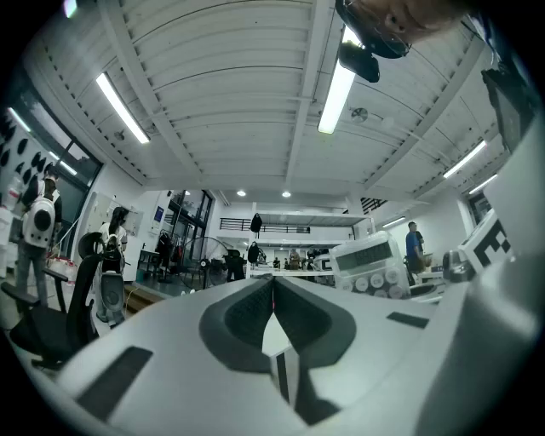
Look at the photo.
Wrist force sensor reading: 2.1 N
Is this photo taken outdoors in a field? No, it's indoors.
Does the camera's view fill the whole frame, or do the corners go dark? The corners go dark, as the fisheye lens gives a rounded view.
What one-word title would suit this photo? Workshop
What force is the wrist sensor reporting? 2.1 N
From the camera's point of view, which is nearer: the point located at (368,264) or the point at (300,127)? point located at (368,264)
